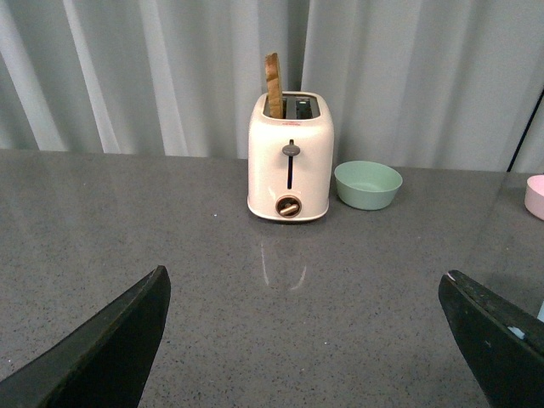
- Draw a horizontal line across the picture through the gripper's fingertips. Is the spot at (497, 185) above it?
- Yes.
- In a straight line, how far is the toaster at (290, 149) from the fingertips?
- It measures 372 millimeters.
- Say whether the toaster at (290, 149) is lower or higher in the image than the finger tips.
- In the image, the toaster at (290, 149) appears higher than the finger tips.
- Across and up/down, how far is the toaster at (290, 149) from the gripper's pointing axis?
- Move 17 millimeters right and 91 millimeters down.
